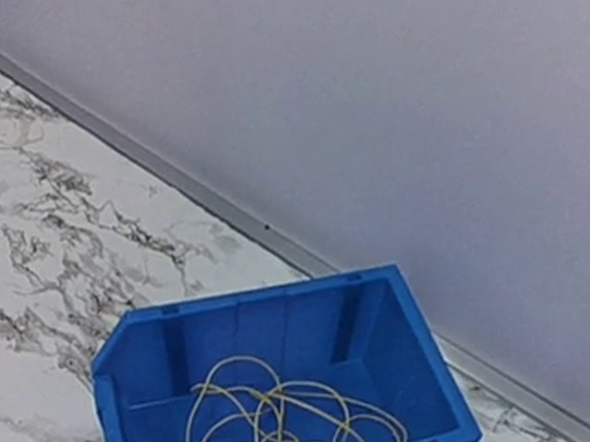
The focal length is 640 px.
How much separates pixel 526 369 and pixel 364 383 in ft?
0.500

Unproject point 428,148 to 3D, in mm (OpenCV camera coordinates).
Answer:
(102, -57, 480)

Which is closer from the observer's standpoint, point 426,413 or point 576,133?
point 576,133

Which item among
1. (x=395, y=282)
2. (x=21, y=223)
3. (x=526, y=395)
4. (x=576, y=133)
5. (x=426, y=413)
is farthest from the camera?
(x=21, y=223)

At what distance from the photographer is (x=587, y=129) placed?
1.266 feet

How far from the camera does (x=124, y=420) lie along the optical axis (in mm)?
453

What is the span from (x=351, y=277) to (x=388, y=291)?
3.0 centimetres

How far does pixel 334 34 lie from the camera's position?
0.477 metres

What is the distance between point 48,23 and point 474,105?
1.798ft

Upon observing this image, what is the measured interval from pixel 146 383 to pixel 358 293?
178 millimetres

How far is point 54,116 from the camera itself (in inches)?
29.60

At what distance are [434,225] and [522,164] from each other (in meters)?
0.107

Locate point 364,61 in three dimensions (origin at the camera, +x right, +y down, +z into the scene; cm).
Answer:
(5.1, -12.2, 47.4)

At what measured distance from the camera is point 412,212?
1.724 feet

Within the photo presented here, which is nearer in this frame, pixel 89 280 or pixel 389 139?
pixel 389 139

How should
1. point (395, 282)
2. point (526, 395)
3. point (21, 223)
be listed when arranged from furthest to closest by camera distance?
point (21, 223), point (526, 395), point (395, 282)

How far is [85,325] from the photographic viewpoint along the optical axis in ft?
1.800

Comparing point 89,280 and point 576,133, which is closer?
point 576,133

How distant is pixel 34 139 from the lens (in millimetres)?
720

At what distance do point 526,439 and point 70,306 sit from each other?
0.425 meters

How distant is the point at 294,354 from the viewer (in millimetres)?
504

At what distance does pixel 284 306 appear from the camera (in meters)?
0.457

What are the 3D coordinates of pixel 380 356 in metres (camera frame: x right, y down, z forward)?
(0.068, 0.108, 0.498)
